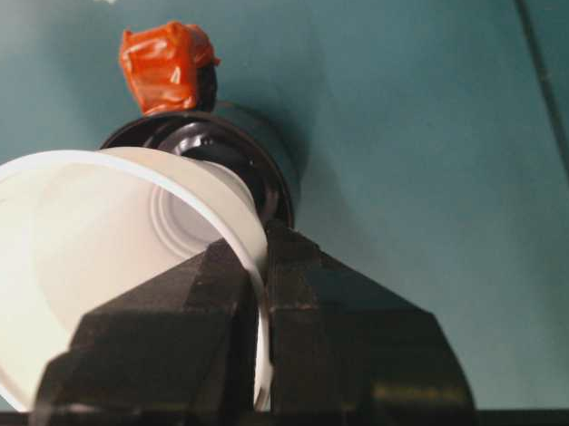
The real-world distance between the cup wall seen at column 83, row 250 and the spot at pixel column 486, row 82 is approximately 173 millimeters.
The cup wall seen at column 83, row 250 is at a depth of 150 millimeters.
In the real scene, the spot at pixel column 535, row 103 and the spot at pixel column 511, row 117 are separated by 11 millimeters, point to point.
